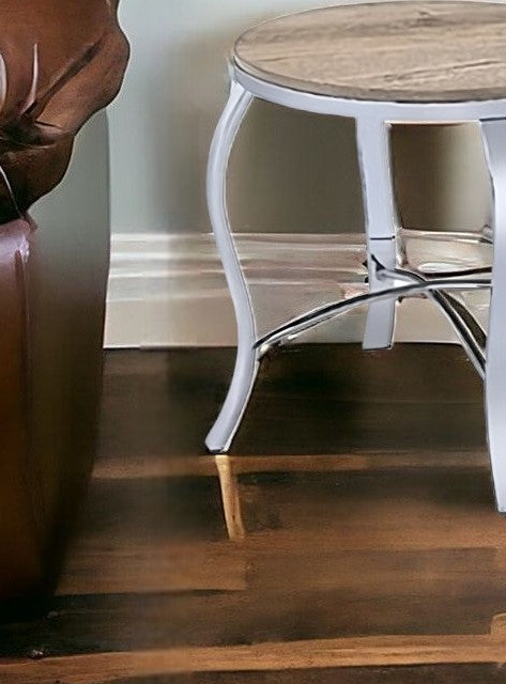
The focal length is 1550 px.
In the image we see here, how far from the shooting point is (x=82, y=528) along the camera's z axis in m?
1.79

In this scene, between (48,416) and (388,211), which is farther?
(388,211)

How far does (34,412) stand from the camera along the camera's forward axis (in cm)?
145

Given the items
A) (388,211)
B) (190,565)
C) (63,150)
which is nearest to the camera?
(63,150)

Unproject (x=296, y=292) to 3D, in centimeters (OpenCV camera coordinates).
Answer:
(6, -7, 226)

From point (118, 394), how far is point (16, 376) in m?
0.72

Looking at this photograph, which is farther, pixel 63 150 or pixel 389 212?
pixel 389 212

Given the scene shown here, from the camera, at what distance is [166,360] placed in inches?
87.8

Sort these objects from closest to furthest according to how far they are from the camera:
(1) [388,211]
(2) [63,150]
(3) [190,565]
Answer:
(2) [63,150], (3) [190,565], (1) [388,211]

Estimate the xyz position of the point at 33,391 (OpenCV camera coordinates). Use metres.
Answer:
(-0.20, 0.05, 1.44)

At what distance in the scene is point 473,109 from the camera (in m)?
1.65

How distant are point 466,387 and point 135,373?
1.52ft

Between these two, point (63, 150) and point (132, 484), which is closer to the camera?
point (63, 150)

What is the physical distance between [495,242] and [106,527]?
550 millimetres

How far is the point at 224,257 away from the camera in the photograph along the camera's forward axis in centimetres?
190

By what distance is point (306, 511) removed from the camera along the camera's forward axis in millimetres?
1823

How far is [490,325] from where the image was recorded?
1768mm

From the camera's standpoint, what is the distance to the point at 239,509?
6.01 ft

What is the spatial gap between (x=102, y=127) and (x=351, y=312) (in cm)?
54

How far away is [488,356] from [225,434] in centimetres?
36

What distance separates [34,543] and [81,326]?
0.80 feet

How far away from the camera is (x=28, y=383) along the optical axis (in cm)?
142

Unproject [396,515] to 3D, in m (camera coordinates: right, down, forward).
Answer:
(0.17, 0.20, 1.81)
